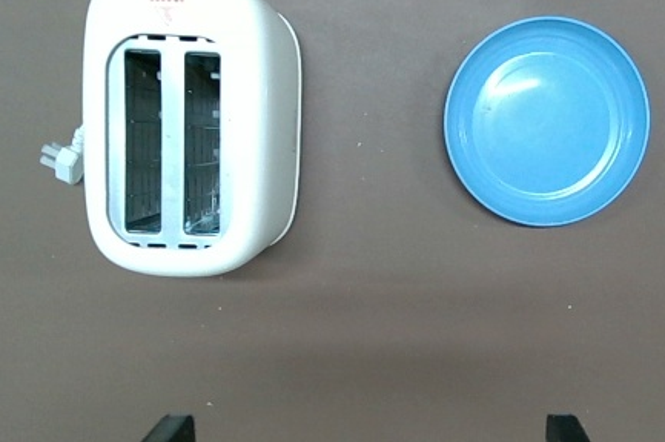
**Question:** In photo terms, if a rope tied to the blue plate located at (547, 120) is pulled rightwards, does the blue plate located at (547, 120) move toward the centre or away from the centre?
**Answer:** away from the centre

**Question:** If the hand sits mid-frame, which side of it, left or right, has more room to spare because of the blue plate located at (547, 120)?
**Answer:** left

